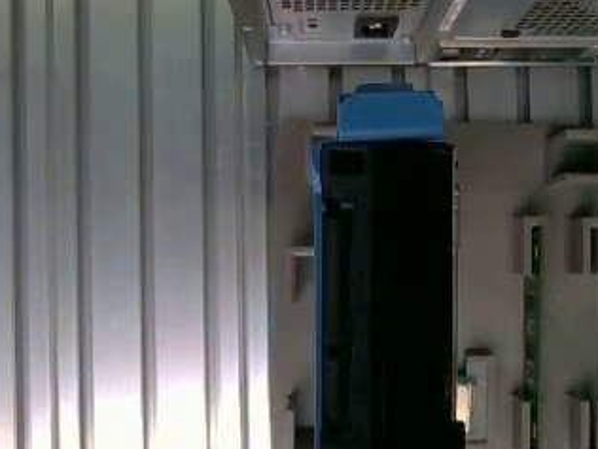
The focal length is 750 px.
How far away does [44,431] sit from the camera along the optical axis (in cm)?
47.5

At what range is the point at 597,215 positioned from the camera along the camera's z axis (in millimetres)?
454

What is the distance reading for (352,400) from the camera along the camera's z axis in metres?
0.126

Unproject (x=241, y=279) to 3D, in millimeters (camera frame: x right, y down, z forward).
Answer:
(-36, 35, 474)

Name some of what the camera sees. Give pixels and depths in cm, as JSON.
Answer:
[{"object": "slatted metal table", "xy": [112, 413], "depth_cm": 47.4}]

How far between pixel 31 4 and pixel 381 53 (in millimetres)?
223

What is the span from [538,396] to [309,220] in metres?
0.178

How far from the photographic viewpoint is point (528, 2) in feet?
1.148

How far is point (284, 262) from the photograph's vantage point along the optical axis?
1.503 ft

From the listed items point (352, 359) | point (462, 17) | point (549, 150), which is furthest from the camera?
point (549, 150)

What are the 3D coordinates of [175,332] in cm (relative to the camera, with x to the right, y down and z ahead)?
(-7.8, 6.8, 47.4)

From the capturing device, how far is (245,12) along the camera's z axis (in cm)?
36.5

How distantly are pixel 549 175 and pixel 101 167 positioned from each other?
0.915ft

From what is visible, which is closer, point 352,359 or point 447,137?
point 352,359

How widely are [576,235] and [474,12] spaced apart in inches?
6.38

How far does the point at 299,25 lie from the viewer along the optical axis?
1.302 feet

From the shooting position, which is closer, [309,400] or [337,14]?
[337,14]

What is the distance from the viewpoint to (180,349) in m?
0.473
